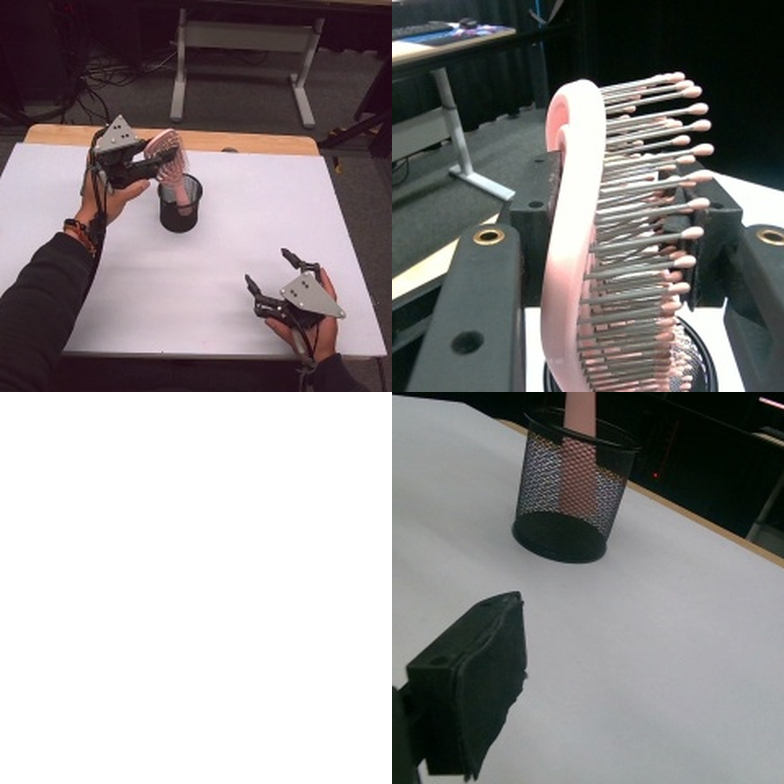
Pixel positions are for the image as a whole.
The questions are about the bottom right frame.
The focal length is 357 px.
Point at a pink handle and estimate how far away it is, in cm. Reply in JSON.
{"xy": [579, 466], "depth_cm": 24.7}
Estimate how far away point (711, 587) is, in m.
0.330
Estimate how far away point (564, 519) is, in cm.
26.9
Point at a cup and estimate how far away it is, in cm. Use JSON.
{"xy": [566, 497], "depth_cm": 25.9}
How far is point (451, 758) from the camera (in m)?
0.064
